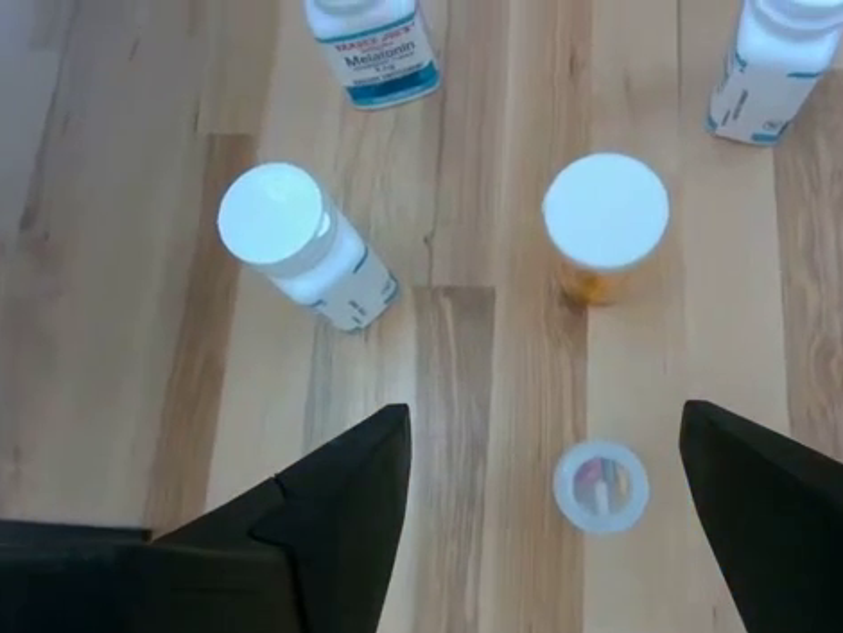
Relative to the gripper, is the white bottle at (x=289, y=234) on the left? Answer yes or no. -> Yes
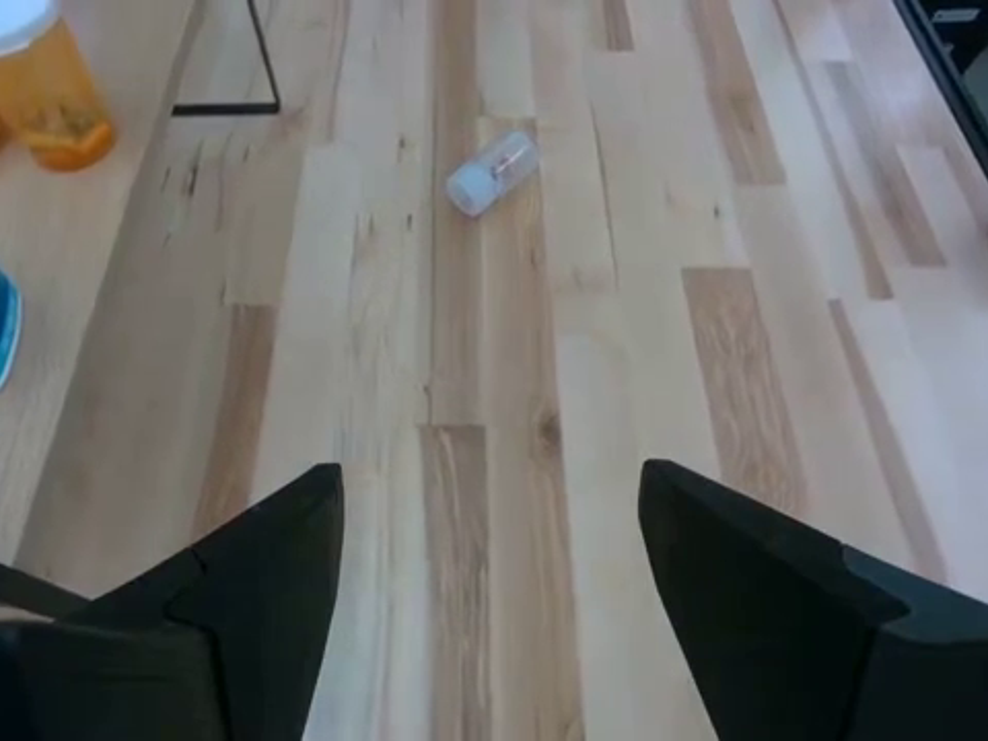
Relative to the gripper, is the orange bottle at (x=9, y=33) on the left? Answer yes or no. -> Yes
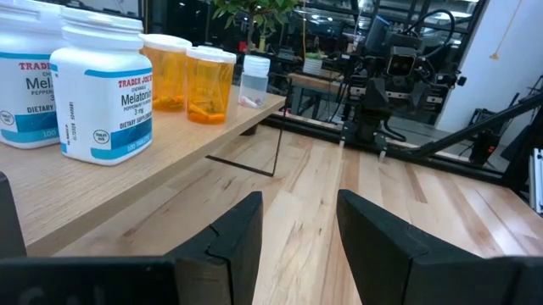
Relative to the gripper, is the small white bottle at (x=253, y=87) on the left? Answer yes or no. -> Yes
